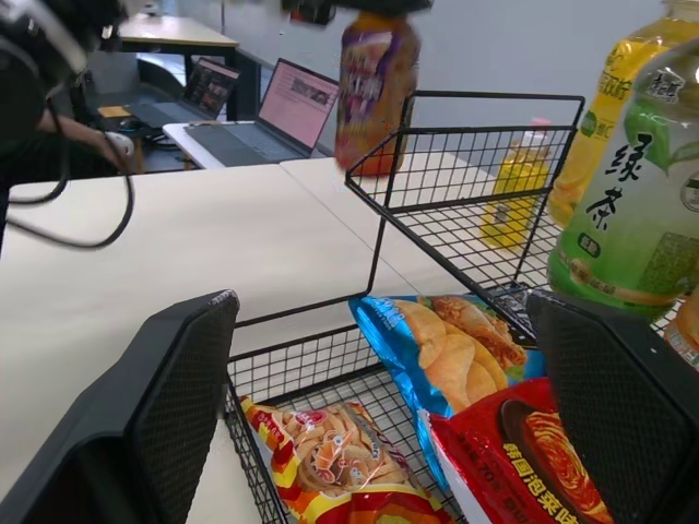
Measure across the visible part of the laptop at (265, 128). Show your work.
Physical span: about 37.2 cm
Edge pixels: (220, 162), (332, 80)
Span in pixels = sqrt((332 - 220)^2 + (162 - 80)^2) = 139 px
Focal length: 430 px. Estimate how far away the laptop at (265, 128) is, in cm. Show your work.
Depth = focal length * physical span / span in pixels = 430 * 37.2 / 139 = 115.1 cm
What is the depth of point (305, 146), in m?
1.168
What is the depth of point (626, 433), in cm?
6.8
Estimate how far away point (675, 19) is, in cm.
22.8
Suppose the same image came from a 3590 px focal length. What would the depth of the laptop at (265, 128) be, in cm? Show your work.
Depth = focal length * physical span / span in pixels = 3590 * 37.2 / 139 = 960.8 cm
